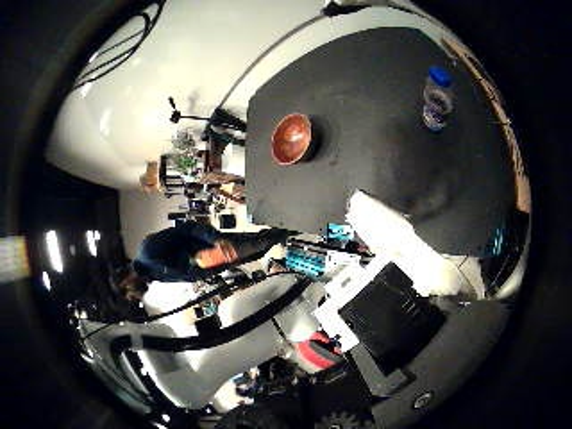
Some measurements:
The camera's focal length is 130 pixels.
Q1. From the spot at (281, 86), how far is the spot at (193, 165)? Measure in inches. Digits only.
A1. 44.6

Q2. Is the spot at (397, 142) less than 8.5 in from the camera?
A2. no

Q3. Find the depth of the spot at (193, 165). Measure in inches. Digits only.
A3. 48.2

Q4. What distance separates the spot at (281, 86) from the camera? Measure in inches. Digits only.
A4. 22.4

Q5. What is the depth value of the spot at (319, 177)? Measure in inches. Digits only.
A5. 18.4

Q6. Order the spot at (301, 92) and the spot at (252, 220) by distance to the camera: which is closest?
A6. spot at (301, 92)

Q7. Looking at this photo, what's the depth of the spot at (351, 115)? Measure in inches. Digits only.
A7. 14.0

